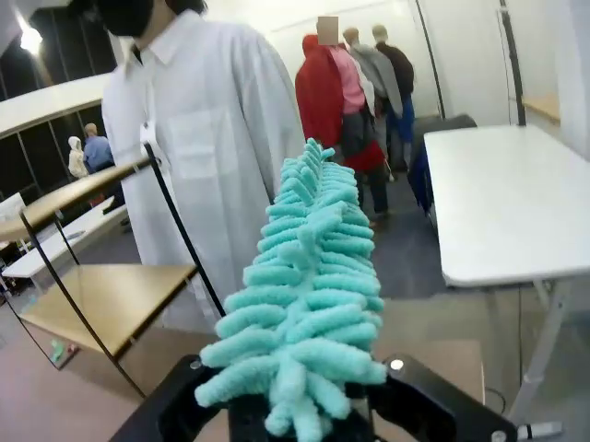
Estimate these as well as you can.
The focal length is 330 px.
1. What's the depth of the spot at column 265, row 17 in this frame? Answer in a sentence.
That's 4.45 m.
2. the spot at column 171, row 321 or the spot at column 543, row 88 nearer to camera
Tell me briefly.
Looks like the spot at column 171, row 321.
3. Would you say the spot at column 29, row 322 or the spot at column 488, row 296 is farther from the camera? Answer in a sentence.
The spot at column 488, row 296 is further.
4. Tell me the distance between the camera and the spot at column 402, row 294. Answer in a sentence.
I'd estimate 1.70 m.
